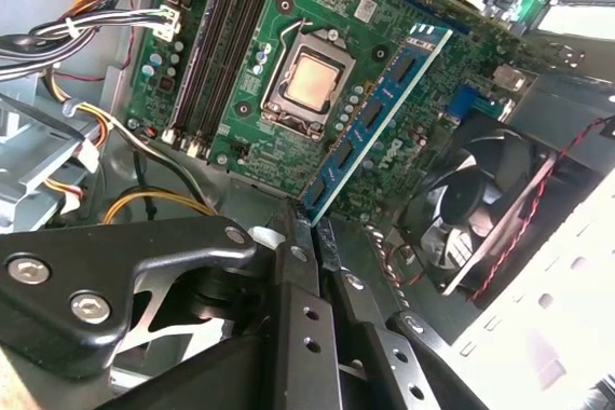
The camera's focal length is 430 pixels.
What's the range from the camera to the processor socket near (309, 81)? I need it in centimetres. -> 30.6
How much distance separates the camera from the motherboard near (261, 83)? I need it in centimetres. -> 31.1
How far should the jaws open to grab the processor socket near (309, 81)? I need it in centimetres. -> 4.8
